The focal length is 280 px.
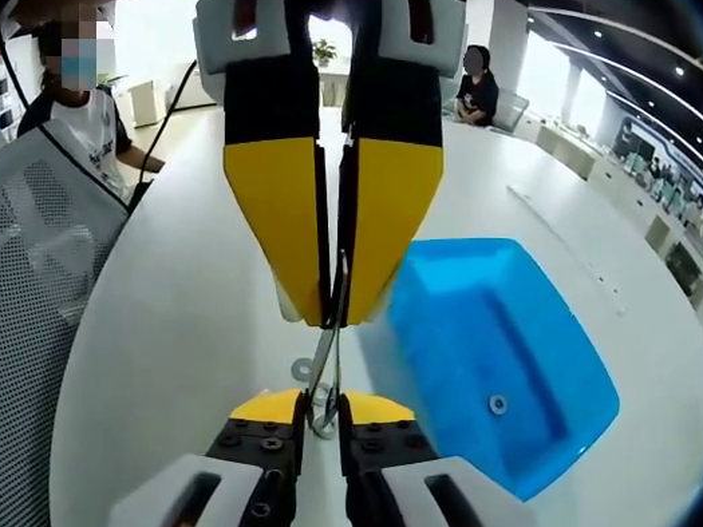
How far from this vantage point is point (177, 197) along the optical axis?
291 mm

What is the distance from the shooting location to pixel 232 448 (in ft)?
0.198

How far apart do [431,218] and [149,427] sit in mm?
327

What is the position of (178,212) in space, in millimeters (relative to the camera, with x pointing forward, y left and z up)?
(268, 190, 58)

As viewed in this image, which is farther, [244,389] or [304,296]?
[244,389]

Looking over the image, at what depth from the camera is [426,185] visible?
0.062m

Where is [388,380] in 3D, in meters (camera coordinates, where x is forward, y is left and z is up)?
(0.166, -0.025, -0.073)

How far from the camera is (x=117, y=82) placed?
2296mm

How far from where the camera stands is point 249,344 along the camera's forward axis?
17.1cm

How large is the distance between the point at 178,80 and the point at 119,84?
94.4 cm

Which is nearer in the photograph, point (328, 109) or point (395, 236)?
point (395, 236)

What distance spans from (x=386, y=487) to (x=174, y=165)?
466 millimetres

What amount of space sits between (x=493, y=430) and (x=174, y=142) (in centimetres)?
331.0

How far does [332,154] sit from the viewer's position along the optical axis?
424mm

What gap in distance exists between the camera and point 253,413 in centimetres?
8.0

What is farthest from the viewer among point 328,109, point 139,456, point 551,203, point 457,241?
point 328,109

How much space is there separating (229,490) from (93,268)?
279 millimetres

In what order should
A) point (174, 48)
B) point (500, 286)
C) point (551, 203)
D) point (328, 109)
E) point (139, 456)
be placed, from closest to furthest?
point (139, 456)
point (500, 286)
point (551, 203)
point (328, 109)
point (174, 48)

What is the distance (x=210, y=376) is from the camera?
14.9 cm

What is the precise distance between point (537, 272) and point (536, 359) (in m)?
0.067

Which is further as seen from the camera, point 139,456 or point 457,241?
point 457,241

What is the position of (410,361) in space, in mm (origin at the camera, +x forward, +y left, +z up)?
(170, -38, -62)

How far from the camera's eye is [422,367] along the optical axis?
154 millimetres
